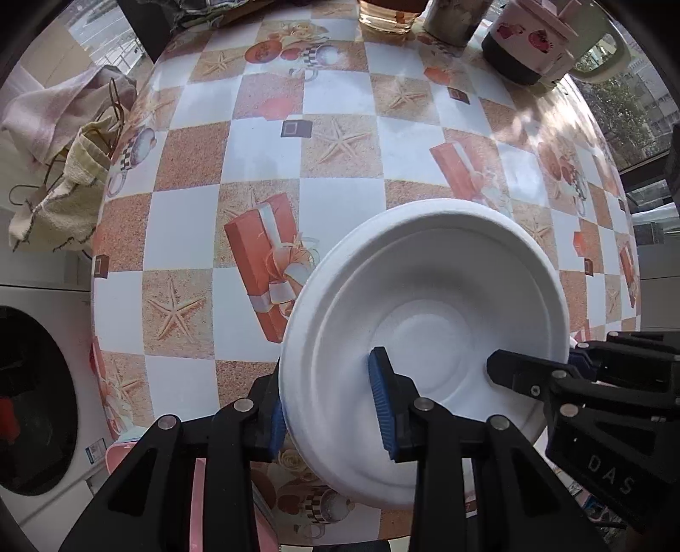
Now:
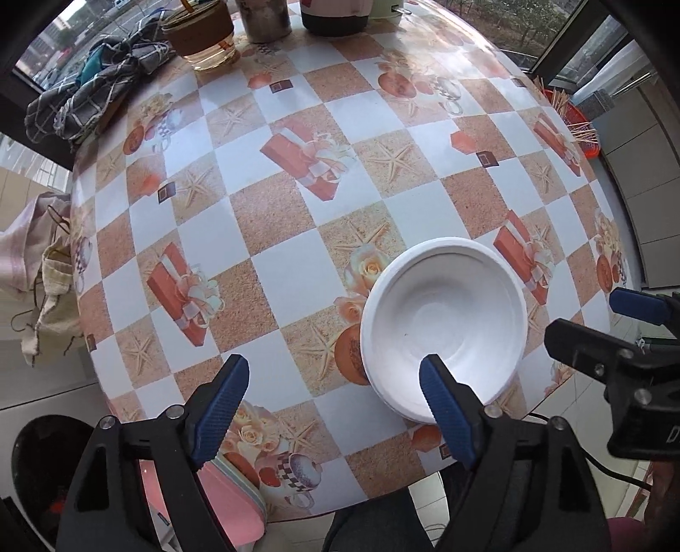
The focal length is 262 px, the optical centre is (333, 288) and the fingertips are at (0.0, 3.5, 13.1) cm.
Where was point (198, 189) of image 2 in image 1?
[345, 148]
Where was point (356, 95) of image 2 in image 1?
[520, 150]
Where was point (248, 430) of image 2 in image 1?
[291, 455]
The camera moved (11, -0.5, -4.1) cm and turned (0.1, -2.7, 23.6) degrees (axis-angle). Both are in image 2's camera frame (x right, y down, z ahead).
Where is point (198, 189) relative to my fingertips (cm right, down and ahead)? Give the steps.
Match in image 1: (345, 148)
Lens distortion: too large to triangulate
Estimated depth ≈ 22.5 cm
Right of the camera ≈ -13.7 cm
Down from the camera ≈ -10.0 cm
From the fingertips = (right, down, depth) - fingertips = (-13.7, -10.0, 22.5) - (0.0, 3.5, 13.1) = (-13.7, -13.5, 9.4) cm
Between the fingers? no
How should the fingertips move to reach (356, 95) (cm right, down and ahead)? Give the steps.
Match in image 1: (520, 150)
Lens distortion: too large to triangulate
Estimated depth ≈ 23.1 cm
Right of the camera ≈ 2.5 cm
Down from the camera ≈ -21.4 cm
From the fingertips = (right, down, depth) - fingertips = (2.5, -21.4, 23.1) - (0.0, 3.5, 13.1) = (2.5, -24.9, 10.0) cm
Between the fingers? no
